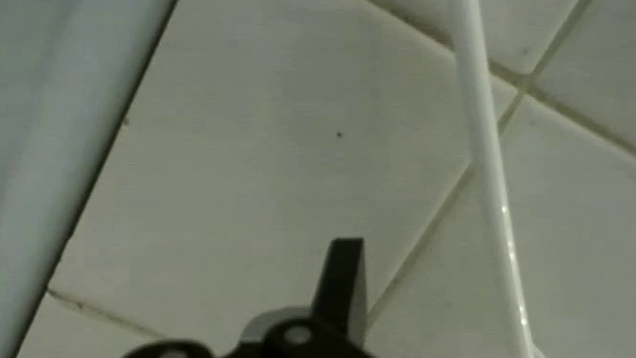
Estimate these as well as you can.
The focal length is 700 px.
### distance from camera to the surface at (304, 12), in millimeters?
The depth is 163 millimeters.

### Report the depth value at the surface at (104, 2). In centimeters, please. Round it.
I'd estimate 17 centimeters.

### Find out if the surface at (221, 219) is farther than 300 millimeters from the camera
No.

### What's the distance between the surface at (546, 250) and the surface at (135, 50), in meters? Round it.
They're about 0.11 meters apart.

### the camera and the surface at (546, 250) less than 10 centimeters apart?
No.

